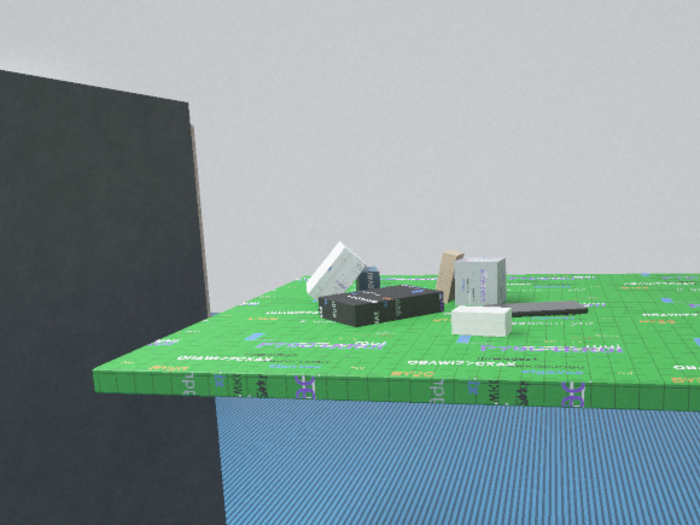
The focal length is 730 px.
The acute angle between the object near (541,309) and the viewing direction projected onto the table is 89 degrees.
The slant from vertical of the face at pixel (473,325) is 0 degrees.
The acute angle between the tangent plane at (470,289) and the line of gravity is 0 degrees.
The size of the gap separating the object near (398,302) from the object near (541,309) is 60 millimeters.
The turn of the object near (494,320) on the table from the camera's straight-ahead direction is 65 degrees.
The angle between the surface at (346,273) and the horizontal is 90 degrees.
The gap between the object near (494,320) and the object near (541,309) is 80 millimeters.
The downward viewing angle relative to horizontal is 7 degrees.
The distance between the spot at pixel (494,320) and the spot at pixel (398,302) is 178 millimeters.
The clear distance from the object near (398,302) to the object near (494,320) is 110 millimeters.
